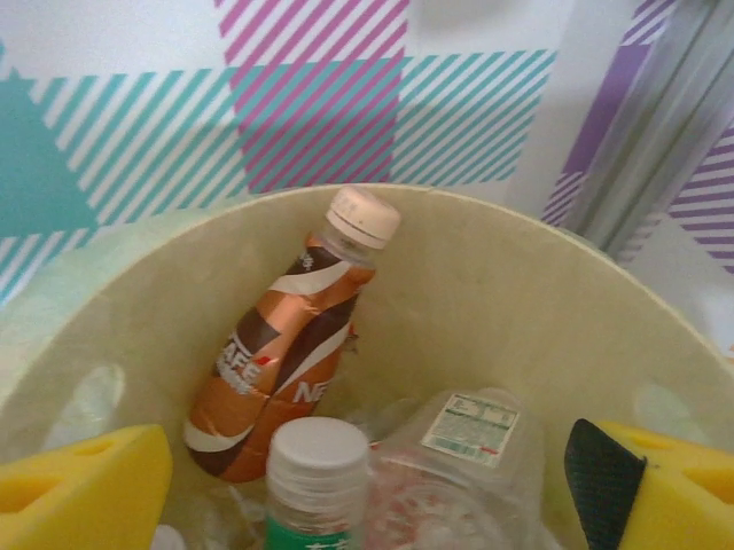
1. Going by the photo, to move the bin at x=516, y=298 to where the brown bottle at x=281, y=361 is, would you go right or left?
Left.
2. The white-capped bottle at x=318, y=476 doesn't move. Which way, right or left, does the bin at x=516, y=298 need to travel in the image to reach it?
Left.
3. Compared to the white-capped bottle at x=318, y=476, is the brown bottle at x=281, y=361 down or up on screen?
Up.
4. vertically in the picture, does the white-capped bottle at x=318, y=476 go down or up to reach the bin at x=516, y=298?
Up.
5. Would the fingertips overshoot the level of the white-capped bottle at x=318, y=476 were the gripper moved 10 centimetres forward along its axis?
Yep.
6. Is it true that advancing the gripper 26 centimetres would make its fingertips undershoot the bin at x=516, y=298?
Nope.
